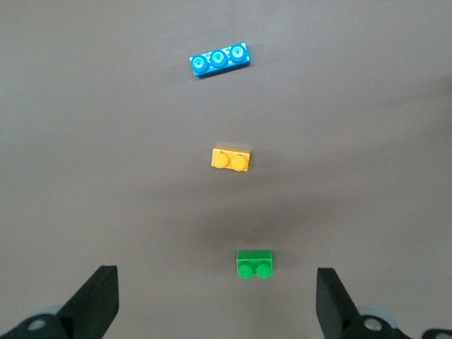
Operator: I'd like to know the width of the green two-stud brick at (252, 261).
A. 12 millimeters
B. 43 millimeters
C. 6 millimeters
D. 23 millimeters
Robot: B
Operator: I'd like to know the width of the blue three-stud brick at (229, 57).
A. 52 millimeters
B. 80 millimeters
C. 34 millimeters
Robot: C
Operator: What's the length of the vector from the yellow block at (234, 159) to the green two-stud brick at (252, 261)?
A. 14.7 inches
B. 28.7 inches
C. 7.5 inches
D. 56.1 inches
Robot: C
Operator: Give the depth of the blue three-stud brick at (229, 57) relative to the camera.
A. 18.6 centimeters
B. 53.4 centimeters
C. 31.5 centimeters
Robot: B
